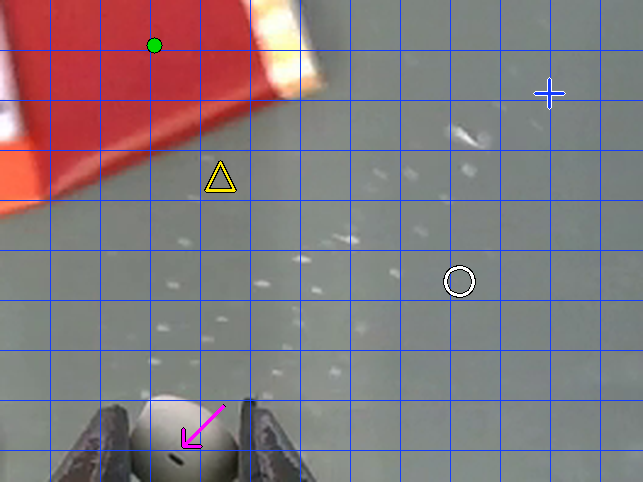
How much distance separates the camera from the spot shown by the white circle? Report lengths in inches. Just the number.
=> 12.3
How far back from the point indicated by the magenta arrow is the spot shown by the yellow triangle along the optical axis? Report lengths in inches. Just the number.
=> 7.4
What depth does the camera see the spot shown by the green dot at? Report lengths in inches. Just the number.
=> 12.8
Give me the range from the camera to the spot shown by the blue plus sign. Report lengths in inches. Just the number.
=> 12.4
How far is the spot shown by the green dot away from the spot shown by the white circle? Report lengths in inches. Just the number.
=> 5.1
